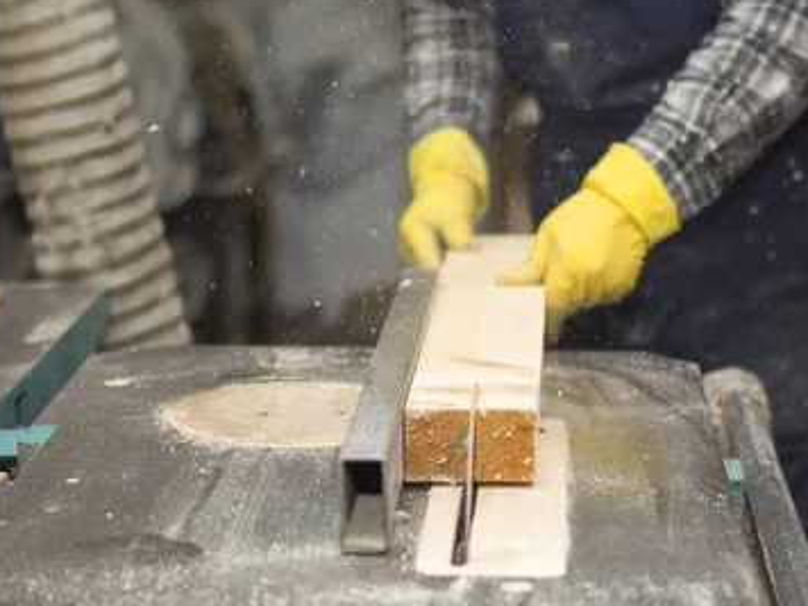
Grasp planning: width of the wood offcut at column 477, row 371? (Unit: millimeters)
roughly 96 millimeters
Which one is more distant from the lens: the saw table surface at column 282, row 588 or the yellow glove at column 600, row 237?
The yellow glove, by depth.
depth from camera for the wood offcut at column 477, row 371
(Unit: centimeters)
Approximately 212.1 centimeters.
